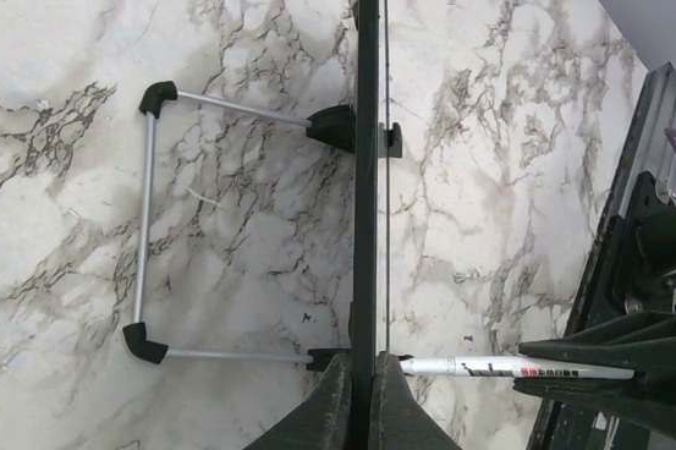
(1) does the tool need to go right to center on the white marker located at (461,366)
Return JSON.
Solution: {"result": true}
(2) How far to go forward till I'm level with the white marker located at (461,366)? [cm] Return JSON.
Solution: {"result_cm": 5.7}
